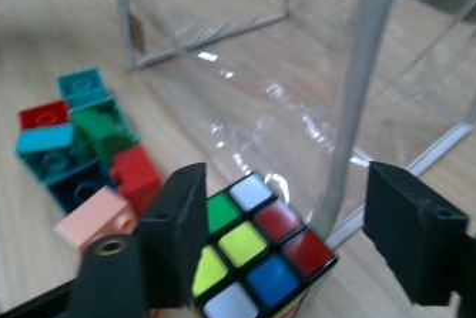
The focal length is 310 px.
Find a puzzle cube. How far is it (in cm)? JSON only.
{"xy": [265, 265], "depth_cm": 12.4}
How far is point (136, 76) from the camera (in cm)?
29.0
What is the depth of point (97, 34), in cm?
34.1
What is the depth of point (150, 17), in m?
0.37
